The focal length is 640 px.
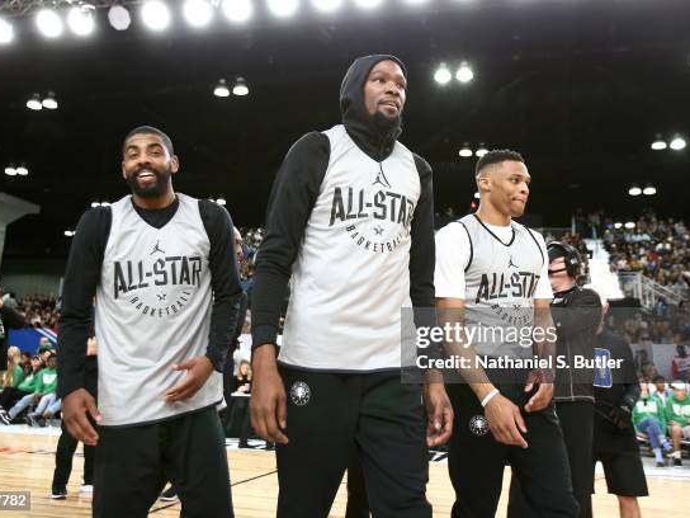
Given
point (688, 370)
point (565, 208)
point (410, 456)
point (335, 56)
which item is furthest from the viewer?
point (565, 208)

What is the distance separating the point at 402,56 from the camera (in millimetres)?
12974

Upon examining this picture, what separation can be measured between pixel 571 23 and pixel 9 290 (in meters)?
28.9

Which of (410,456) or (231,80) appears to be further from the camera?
(231,80)

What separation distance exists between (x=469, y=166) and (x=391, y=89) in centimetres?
1645

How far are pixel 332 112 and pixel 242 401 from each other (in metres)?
8.46

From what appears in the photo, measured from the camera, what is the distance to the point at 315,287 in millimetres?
1803

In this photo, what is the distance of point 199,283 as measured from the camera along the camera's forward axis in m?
2.32

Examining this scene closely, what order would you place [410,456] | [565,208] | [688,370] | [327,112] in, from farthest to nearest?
[565,208] → [327,112] → [688,370] → [410,456]

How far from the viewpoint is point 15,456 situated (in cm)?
706

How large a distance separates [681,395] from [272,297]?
8.57 m

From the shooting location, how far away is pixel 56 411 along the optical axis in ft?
36.5

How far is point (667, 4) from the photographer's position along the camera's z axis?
11.1 metres

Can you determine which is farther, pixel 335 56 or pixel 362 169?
pixel 335 56

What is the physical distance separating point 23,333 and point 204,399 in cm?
1418

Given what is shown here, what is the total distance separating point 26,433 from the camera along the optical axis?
9.61 m

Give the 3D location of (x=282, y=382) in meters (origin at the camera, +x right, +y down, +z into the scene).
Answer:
(-0.17, 0.33, 1.68)

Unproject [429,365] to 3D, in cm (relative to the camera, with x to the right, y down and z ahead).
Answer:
(25, 31, 188)

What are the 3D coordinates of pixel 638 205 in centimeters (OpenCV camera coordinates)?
(999, -183, 2184)

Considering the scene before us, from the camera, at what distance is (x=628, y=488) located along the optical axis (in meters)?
3.80

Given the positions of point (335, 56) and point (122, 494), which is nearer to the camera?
point (122, 494)

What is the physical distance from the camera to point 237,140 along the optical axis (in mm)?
17127

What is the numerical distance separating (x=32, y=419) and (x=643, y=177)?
17.5m
